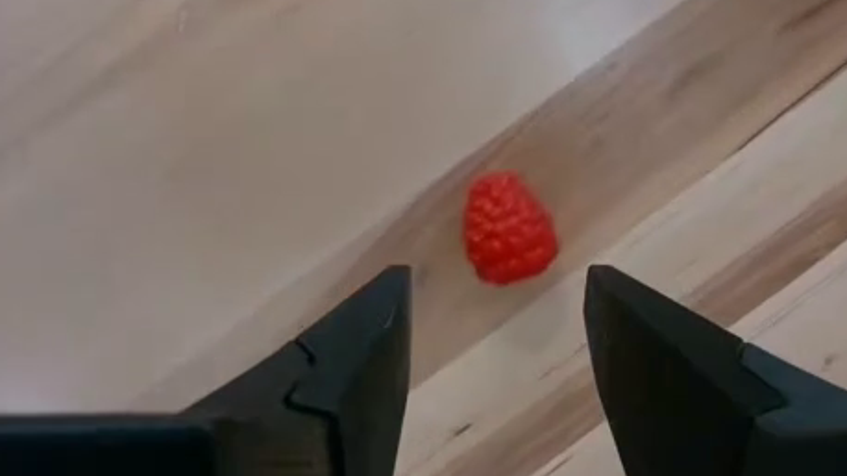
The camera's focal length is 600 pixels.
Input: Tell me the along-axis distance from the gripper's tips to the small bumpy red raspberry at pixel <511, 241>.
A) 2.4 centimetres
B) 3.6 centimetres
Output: B
